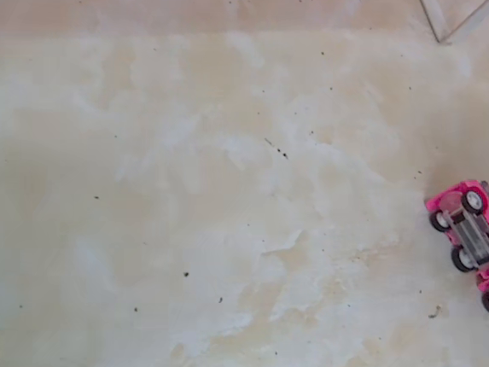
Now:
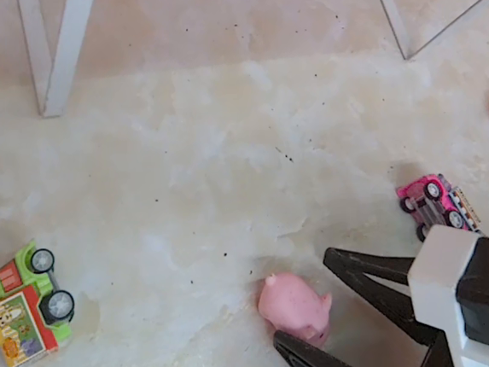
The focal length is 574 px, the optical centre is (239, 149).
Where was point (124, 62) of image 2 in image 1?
[70, 22]
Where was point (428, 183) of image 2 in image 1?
[468, 192]
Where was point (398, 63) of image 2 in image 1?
[429, 46]
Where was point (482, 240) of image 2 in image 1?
moved
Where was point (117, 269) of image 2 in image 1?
[30, 286]
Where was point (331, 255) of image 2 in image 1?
moved
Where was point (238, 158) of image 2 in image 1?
[213, 149]
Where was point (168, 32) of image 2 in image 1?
out of view
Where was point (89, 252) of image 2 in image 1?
out of view
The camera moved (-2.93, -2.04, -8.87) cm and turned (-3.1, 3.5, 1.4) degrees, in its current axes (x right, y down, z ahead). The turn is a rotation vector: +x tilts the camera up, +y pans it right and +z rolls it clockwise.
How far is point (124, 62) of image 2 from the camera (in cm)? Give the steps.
In image 1: (70, 22)
Lens distortion: small, but non-square pixels can throw off triangulation
Depth by eye ≈ 36.5 cm
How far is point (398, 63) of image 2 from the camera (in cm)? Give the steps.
In image 1: (429, 46)
Lens distortion: small, but non-square pixels can throw off triangulation
Depth by eye ≈ 45.5 cm
